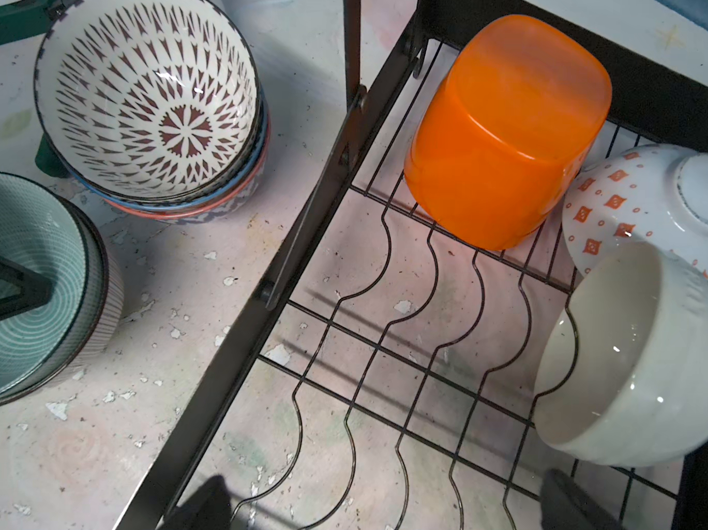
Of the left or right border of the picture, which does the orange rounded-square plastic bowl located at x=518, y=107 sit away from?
Left.

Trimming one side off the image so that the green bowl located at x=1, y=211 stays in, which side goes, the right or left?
Right.

